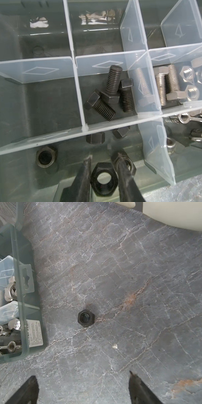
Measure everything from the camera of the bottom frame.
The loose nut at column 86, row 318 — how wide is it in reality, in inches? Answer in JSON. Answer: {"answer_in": 0.9}
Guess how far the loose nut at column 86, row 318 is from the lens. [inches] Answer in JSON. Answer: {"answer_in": 7.1}
